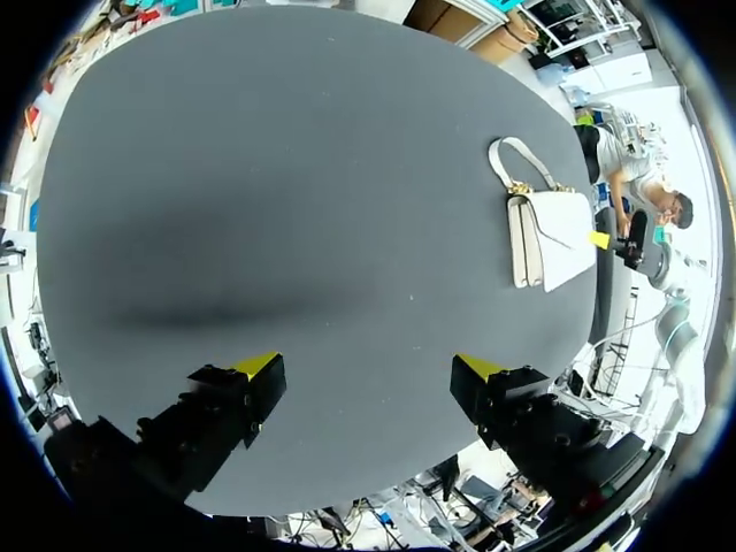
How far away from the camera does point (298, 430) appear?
20.7 centimetres

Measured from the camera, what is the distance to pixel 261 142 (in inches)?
7.08

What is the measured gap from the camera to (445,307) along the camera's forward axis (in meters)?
0.260

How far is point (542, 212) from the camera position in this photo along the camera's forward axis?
0.260 m

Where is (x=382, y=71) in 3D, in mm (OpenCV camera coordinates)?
(18, -240, 216)

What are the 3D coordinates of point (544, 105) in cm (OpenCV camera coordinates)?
(43.7, -41.7, 36.8)

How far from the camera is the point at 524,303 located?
32.2 cm

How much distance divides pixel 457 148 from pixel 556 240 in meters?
0.188

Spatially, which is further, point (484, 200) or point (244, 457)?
point (484, 200)

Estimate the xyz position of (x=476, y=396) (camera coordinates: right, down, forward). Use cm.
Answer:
(4.5, 5.1, 8.5)

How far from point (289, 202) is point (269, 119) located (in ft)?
0.289

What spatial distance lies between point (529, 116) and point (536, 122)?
0.093 ft

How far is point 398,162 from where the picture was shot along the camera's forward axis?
229mm

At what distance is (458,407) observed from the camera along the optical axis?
28.5 cm

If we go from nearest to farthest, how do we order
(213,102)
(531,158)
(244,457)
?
(213,102), (244,457), (531,158)

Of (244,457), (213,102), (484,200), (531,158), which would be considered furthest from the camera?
(531,158)

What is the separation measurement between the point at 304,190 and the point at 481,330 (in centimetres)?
26.5

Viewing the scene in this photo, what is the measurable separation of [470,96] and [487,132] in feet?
0.213

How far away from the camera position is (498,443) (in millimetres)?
63

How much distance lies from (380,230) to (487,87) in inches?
13.19

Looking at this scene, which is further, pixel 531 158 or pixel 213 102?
pixel 531 158

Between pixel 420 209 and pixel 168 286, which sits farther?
pixel 420 209

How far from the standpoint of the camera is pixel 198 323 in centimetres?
17.0
